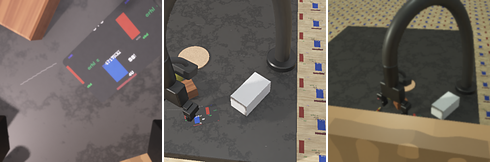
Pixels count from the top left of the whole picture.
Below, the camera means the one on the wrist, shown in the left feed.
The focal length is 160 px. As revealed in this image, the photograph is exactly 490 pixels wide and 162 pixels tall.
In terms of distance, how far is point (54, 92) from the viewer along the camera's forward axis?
0.148m

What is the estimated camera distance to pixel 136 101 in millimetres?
149

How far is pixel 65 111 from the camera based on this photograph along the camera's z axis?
6.03 inches

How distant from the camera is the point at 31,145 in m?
0.164

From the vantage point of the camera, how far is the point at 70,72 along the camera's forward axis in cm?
14.2

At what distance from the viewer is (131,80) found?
144 mm

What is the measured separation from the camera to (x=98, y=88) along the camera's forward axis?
14.5 centimetres

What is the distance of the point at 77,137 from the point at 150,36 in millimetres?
115

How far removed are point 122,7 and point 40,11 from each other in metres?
0.067

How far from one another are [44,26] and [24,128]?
0.102m

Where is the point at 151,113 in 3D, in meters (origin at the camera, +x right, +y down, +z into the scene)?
(0.067, 0.031, 0.153)

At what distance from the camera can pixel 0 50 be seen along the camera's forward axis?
0.138 meters

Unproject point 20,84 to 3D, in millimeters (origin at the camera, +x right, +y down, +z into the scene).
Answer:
(-57, 4, 146)

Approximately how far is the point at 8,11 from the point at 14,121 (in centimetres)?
10.5

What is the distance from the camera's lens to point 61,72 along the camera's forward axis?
0.143m

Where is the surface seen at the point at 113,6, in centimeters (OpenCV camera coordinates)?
(2.6, -5.9, 12.7)
